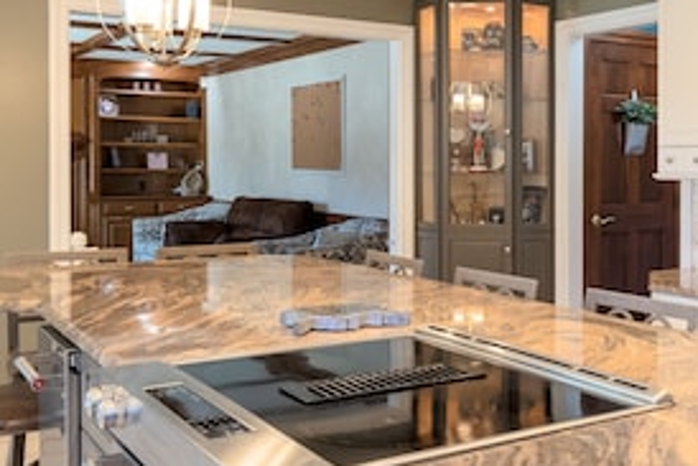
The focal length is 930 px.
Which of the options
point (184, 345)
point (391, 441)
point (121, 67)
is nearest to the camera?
point (391, 441)

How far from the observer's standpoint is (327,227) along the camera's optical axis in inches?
297

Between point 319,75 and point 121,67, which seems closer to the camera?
point 319,75

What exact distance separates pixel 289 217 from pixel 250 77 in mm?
2500

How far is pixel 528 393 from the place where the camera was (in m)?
1.60

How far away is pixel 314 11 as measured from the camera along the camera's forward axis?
5470 millimetres

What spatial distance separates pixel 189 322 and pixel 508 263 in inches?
132

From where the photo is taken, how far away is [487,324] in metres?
2.26

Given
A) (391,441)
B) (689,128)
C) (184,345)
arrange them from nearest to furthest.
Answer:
(391,441) → (184,345) → (689,128)

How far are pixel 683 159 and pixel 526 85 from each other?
4.87ft

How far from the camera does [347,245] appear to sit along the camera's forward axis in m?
6.64

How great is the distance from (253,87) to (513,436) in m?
8.96

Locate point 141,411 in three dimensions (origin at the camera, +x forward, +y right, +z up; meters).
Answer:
(1.61, -0.33, -0.30)

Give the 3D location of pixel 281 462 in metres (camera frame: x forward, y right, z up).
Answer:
(1.23, -0.08, -0.30)

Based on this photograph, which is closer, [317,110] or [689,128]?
[689,128]

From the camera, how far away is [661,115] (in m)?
4.28

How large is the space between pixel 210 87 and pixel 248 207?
10.0ft

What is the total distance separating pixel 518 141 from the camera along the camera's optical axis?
17.8 feet

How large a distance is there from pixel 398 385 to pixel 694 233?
3.22 metres

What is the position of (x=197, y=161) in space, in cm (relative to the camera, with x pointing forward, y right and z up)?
(1162, -175, 84)

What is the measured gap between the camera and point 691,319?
2244 mm

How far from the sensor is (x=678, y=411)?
1.44 meters

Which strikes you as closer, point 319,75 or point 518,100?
point 518,100
